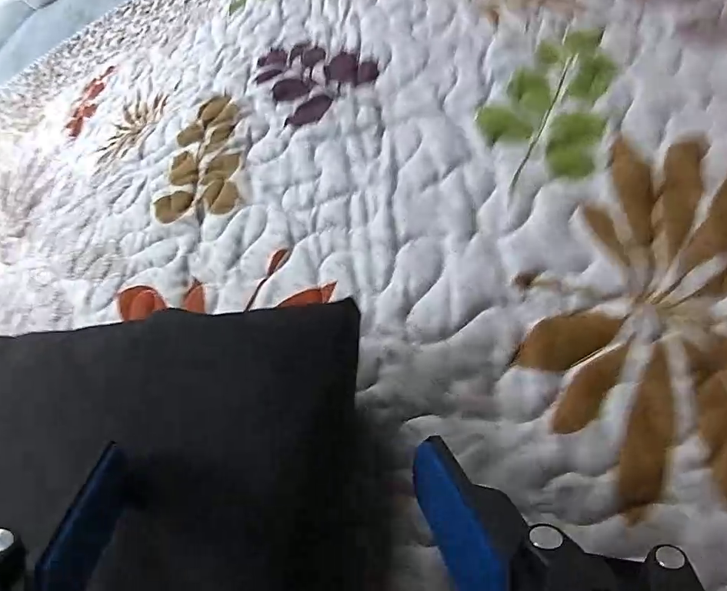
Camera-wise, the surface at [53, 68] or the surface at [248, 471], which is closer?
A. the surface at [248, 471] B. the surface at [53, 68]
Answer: A
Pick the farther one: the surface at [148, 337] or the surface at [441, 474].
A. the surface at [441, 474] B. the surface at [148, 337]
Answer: B
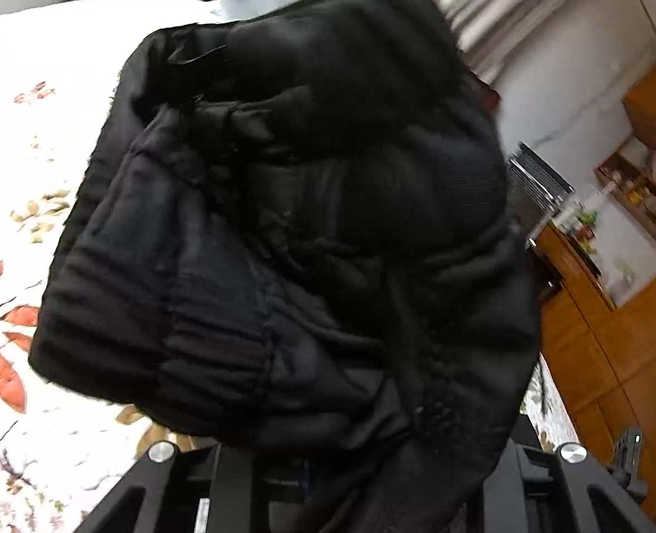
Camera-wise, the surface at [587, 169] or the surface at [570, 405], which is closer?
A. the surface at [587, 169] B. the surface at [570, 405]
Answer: B
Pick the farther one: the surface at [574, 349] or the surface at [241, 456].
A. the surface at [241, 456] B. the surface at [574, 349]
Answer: B
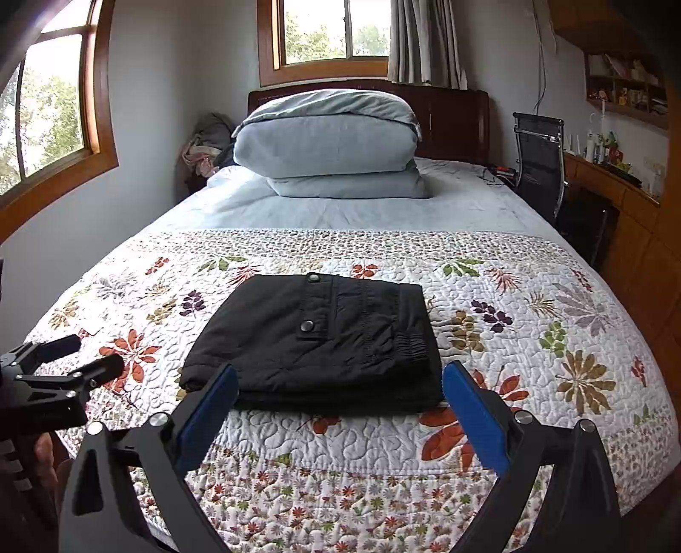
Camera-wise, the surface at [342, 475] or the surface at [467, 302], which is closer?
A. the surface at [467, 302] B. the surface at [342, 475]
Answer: B
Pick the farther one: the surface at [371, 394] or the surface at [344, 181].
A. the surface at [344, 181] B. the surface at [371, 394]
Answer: A
